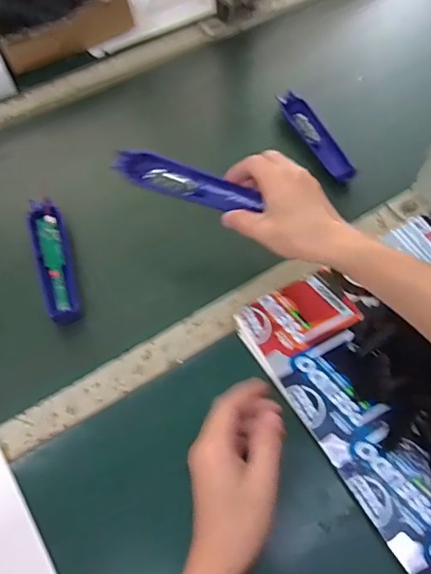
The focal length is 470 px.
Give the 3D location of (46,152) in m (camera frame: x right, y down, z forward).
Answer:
(-0.245, -0.195, 0.697)

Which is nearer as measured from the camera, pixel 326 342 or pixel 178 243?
pixel 326 342

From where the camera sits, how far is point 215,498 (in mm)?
360

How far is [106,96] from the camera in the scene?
738mm

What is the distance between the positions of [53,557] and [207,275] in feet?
1.56

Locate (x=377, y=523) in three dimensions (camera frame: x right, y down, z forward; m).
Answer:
(0.137, 0.201, 0.399)

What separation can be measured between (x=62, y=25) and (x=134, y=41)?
0.11 metres

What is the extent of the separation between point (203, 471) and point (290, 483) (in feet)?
0.34

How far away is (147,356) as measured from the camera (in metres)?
0.49

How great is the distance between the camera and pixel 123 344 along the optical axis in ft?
2.42

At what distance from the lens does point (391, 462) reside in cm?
42.3

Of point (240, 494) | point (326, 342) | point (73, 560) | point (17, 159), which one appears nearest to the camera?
point (240, 494)

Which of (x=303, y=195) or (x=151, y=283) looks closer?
(x=303, y=195)

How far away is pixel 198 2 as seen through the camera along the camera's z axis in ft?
2.51

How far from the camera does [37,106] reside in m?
0.70

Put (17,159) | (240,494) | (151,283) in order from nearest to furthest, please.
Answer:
(240,494), (17,159), (151,283)

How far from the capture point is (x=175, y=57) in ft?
2.49

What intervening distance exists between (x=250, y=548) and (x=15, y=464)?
23.5cm

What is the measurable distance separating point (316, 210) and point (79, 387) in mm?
290

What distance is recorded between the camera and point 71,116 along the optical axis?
2.360ft

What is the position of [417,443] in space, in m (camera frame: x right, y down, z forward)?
(0.185, 0.144, 0.430)

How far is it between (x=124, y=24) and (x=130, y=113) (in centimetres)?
13.0

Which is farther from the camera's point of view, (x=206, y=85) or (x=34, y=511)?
(x=206, y=85)
